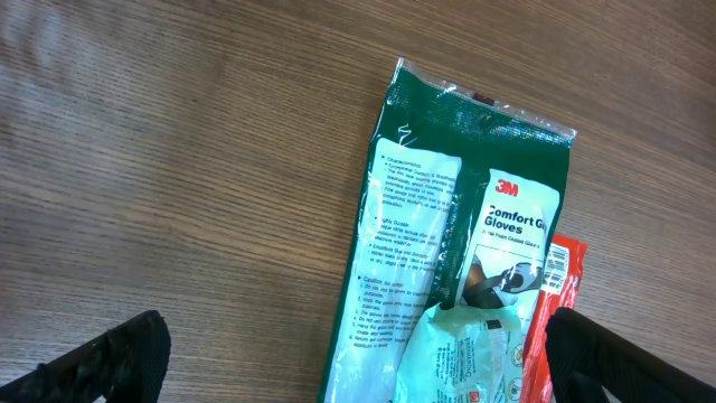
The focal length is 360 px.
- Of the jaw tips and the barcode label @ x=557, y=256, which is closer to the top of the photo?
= the barcode label @ x=557, y=256
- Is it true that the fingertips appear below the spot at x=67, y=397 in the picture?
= no
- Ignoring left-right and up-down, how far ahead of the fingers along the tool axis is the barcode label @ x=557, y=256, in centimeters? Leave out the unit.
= 12.8
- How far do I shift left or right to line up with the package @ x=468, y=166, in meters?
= right: 0.063
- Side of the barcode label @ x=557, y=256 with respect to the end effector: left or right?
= right
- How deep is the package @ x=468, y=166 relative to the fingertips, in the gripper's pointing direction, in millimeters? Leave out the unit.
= 129
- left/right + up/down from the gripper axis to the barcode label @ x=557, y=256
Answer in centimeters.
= right: 13.0 and down: 6.5
